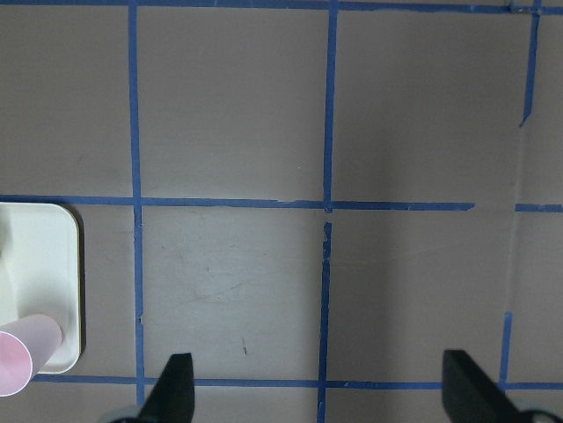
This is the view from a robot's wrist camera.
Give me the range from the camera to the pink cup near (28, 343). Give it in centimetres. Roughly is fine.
~46 centimetres
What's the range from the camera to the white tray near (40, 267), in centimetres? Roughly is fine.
~52 centimetres
